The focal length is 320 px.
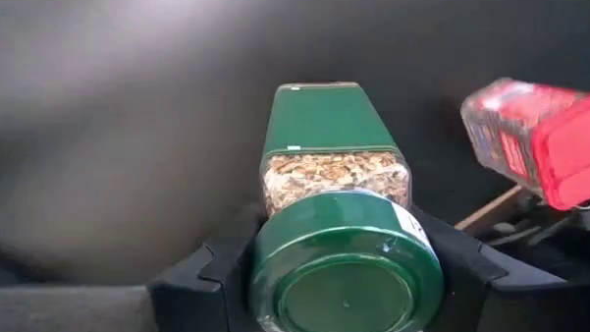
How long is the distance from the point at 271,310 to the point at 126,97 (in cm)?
20.8

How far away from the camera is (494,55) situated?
0.242 m

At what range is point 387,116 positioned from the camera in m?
0.252

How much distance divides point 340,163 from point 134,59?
19.4 centimetres

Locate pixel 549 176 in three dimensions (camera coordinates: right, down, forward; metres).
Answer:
(0.154, 0.006, 0.188)

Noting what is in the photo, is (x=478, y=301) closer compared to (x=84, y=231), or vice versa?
(x=478, y=301)

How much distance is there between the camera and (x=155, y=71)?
0.721 feet

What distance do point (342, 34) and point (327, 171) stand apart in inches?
6.86

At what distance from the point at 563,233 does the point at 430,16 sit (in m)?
0.214

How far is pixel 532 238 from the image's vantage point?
0.273 meters

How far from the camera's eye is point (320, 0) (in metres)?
0.215

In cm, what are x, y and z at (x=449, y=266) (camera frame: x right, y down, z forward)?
(3.4, 2.2, 6.8)

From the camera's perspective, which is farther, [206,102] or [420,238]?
[206,102]

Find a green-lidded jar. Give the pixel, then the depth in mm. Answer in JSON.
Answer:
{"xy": [339, 216], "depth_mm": 65}

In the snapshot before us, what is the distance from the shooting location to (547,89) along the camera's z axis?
0.206 metres

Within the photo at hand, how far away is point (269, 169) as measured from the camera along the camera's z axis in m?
0.084

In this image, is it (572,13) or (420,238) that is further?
(572,13)

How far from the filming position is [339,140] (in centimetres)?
9.0
